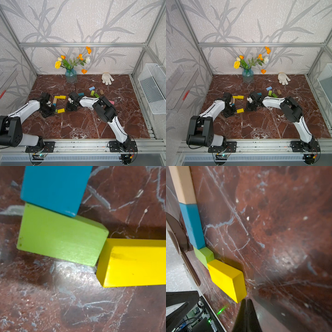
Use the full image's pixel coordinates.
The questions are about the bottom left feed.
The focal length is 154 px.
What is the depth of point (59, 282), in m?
0.116
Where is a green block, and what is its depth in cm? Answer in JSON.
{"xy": [61, 238], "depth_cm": 8.7}
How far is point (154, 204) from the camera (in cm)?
10.5
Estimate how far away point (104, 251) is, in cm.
10.2
